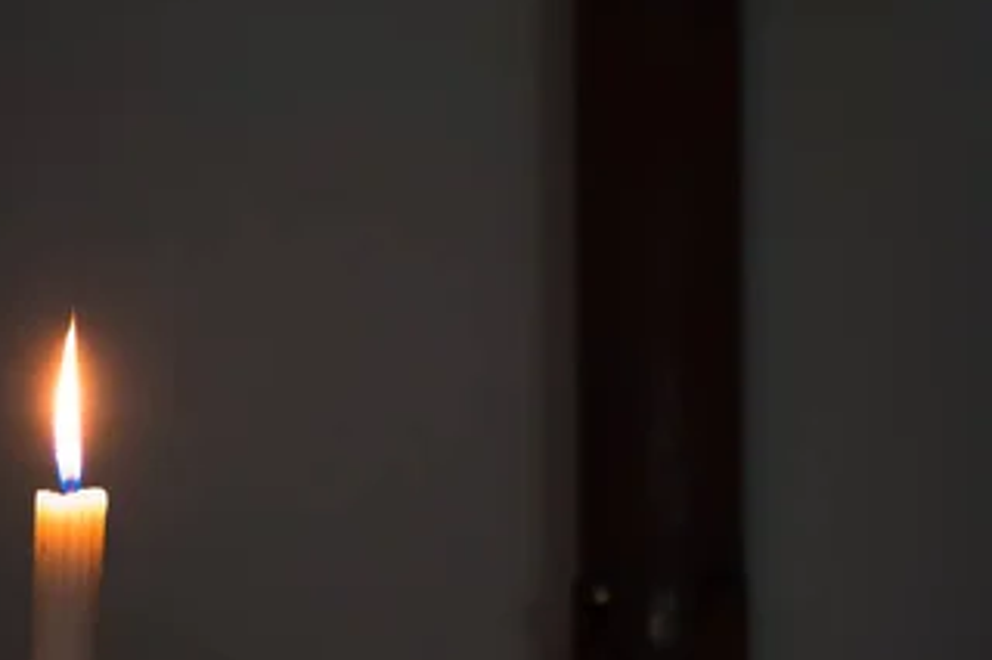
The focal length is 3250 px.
[INFO] the candle flame located at [69, 416] width (real): 0.9 cm
[INFO] the candle flame located at [69, 416] length: 5.8 cm
[INFO] true distance the candle flame located at [69, 416] to the white candle located at [66, 605]: 9.2 cm
